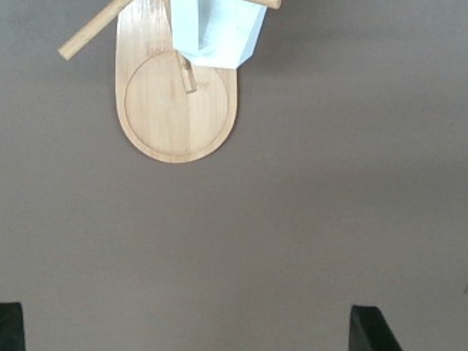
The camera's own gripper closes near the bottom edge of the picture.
Is the cup located at (243, 30) less than 23 centimeters from the gripper's fingertips? Yes or no?
no

